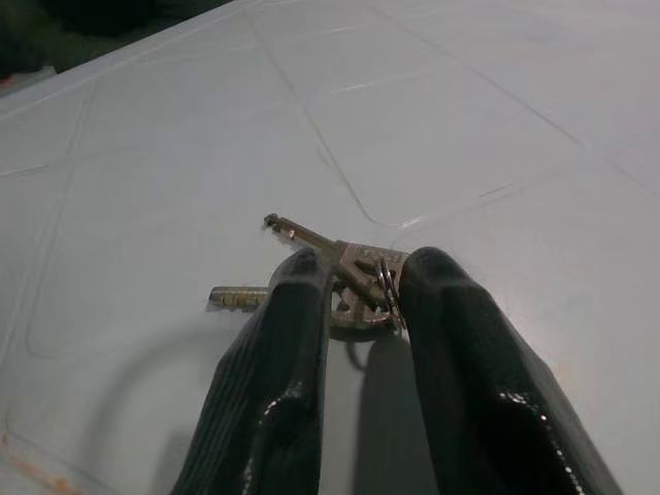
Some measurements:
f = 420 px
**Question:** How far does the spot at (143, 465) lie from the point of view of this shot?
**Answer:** 0.091 m

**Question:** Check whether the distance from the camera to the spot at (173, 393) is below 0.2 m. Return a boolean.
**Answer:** true

